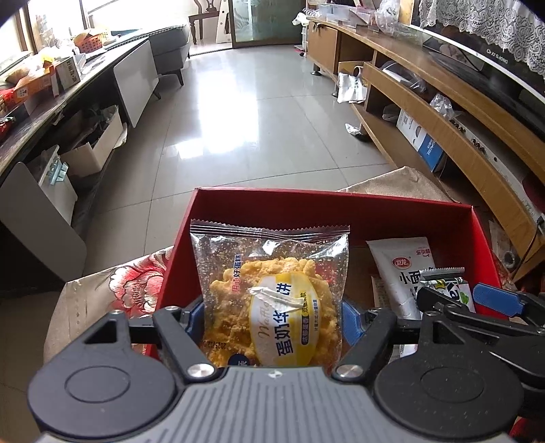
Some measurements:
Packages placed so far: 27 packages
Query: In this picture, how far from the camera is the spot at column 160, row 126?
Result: 95.8 centimetres.
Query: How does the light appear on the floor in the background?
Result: A bright, whitish reflection of light appears on the shiny grey floor.
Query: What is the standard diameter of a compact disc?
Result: A standard compact disc is 12 centimetres in diameter.
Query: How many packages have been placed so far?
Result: A total of 27 packages have been placed so far.
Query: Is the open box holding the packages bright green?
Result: No, it is dark red.
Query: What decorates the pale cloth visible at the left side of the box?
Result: The pale cloth bears a red floral pattern.
